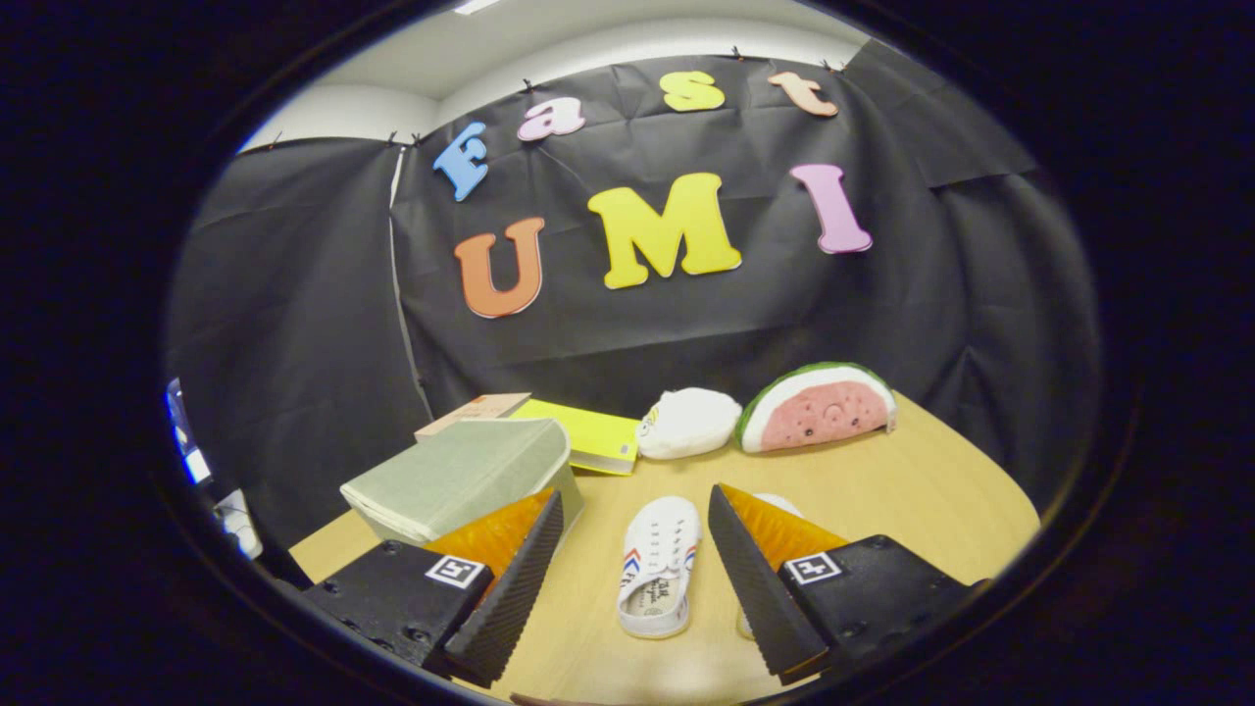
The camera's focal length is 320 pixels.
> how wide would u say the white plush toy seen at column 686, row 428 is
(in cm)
About 18.7 cm, judging by the image.
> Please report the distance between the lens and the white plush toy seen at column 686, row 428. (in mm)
Roughly 519 mm from the viewpoint.
